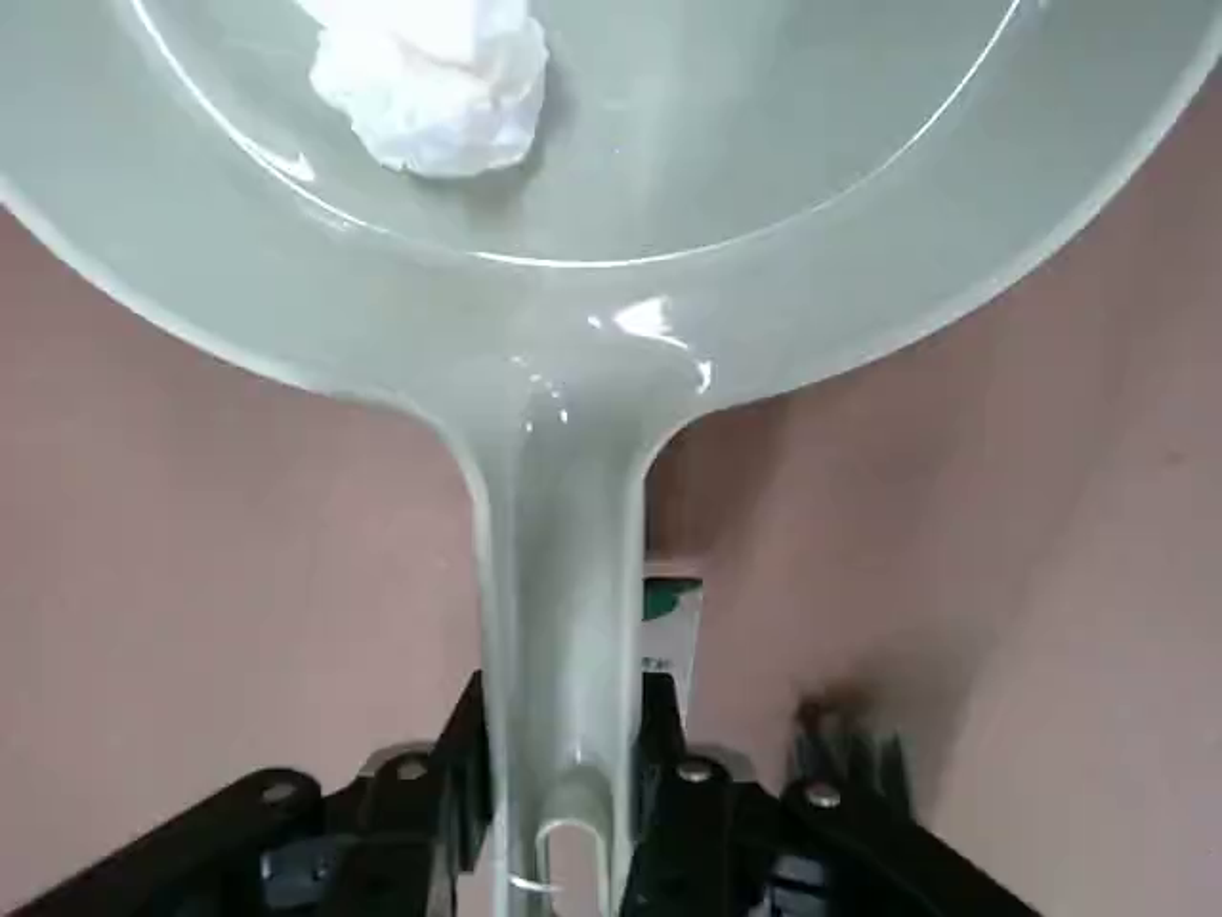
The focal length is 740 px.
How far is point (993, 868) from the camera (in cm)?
25.9
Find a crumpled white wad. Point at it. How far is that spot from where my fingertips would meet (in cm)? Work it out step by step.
Where the fingertips would meet: at (575, 709), depth: about 15.6 cm
Crumpled white wad: at (436, 79), depth: about 15.8 cm
Ahead = object depth - fingertip depth = 15.8 - 15.6 = 0.2 cm
Right of the fingertips: about -3.0 cm
Down from the fingertips: about -13.4 cm
Total distance = sqrt(ahead^2 + right^2 + down^2) = sqrt(0.2^2 + (-3.0)^2 + (-13.4)^2) = 13.7 cm
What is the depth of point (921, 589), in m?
0.211
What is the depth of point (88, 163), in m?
0.134
